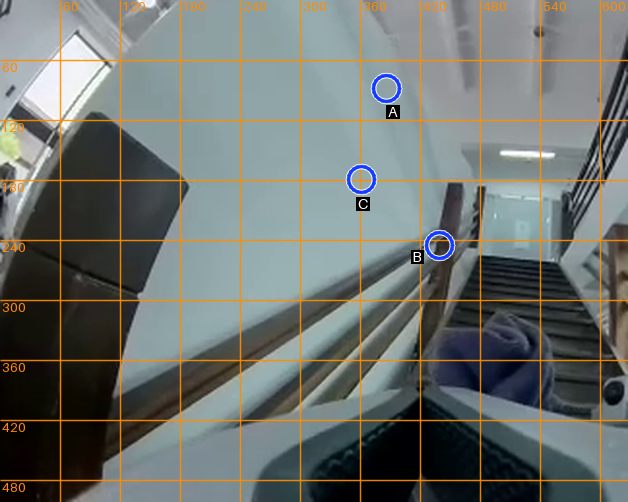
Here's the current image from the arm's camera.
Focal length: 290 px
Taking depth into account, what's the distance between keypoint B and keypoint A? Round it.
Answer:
about 129 cm
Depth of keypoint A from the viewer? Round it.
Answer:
about 114 cm
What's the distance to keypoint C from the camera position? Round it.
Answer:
about 108 cm
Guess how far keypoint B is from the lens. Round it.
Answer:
about 204 cm
